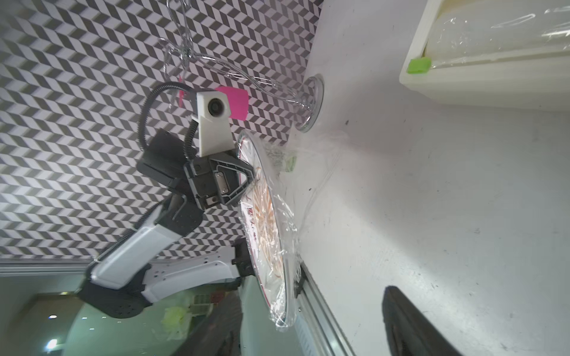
(1) How much more forward travel do the fingers need to be level with the plastic wrap at (x=485, y=30), in inches?
Solution: 4.3
(2) quick check: the plastic wrap at (x=485, y=30) left or right of the tool tip
Solution: right
